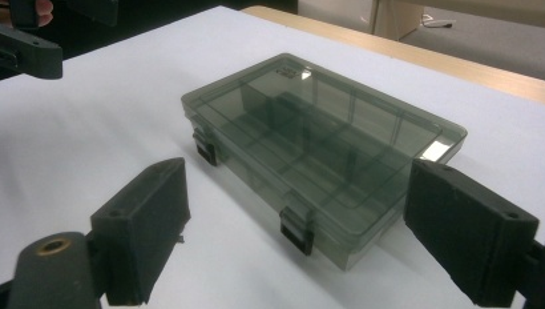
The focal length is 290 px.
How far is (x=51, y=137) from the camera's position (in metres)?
0.315

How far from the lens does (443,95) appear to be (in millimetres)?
324

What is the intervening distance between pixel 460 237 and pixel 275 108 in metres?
0.213

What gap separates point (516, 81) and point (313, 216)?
369mm

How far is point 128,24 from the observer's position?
2.838ft

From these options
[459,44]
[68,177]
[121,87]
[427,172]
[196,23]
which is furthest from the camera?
[459,44]

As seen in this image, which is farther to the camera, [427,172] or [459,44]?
[459,44]

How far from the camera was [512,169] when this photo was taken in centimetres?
24.2

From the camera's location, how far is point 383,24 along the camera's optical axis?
170.7cm

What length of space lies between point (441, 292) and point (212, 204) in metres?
0.171

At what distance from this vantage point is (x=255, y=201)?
236 millimetres

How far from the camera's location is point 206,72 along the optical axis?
0.399m

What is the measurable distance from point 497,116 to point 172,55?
43.0 cm

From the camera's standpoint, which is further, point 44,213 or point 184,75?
point 184,75

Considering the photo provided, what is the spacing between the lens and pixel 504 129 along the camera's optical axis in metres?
0.276

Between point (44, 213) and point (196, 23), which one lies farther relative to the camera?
point (196, 23)

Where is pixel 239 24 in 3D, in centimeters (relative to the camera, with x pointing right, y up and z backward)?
(-5.9, 23.5, -52.1)

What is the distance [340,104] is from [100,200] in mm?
240

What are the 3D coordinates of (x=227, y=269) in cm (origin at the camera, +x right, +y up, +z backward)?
(-3.0, -7.8, -19.6)

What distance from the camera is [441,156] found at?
7.90 inches

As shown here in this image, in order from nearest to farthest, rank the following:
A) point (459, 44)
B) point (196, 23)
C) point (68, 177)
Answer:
1. point (68, 177)
2. point (196, 23)
3. point (459, 44)

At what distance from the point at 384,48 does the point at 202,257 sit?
41.8 centimetres

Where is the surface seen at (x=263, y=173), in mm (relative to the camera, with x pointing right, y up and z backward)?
(-6, -13, -201)
